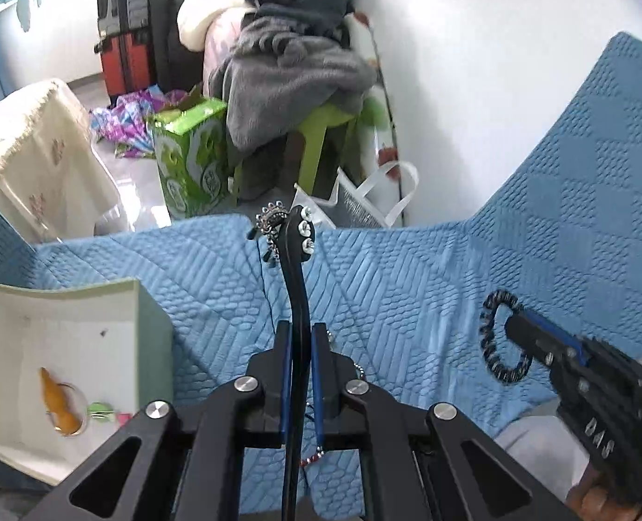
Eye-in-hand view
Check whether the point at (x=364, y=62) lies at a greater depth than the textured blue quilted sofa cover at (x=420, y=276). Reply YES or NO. YES
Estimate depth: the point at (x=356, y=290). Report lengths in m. 0.355
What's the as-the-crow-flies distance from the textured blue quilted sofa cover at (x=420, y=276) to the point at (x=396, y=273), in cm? 4.2
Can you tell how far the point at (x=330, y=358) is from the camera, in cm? 9.3
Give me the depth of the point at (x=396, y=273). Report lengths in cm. 38.7
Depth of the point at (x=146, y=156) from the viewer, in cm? 91.8
